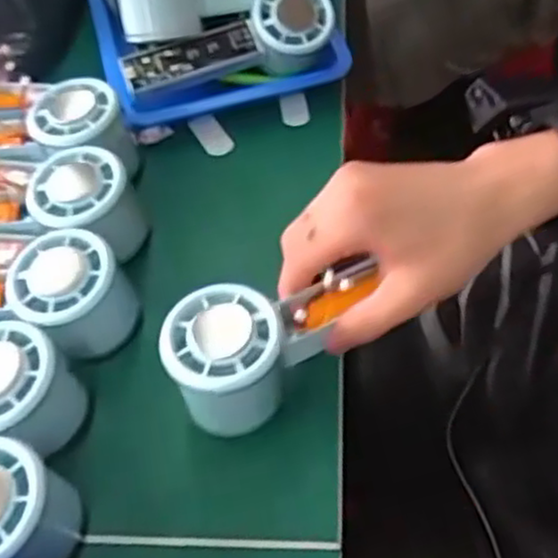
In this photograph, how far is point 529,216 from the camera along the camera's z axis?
0.36 meters

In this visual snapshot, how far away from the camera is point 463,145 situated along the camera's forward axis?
118.2 centimetres

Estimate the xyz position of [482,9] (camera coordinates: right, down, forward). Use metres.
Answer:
(0.246, -0.327, 0.820)

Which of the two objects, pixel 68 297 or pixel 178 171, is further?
pixel 178 171

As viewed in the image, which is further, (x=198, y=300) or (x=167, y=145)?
(x=167, y=145)

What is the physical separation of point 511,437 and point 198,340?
209mm

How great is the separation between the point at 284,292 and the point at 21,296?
139 mm

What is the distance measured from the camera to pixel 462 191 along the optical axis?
357mm

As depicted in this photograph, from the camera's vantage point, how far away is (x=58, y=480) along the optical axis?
38.7 cm

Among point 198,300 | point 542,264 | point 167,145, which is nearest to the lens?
point 198,300

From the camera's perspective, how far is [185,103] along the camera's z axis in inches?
19.47

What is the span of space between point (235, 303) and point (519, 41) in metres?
0.68

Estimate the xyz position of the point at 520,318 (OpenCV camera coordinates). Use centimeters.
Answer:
(15.2, 2.4, 44.7)

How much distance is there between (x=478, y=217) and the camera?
35.7cm

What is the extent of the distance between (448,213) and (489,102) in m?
0.10

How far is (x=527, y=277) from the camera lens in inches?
17.97

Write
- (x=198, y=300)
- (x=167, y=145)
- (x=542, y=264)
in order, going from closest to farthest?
(x=198, y=300)
(x=542, y=264)
(x=167, y=145)

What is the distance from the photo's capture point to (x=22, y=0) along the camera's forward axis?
50.0 centimetres

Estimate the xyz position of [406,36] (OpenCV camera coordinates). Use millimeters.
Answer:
(156, -298, 842)

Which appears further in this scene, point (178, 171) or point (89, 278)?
point (178, 171)

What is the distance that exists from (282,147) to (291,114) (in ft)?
0.09

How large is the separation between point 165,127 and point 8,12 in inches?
5.45

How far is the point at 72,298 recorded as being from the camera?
1.267 ft
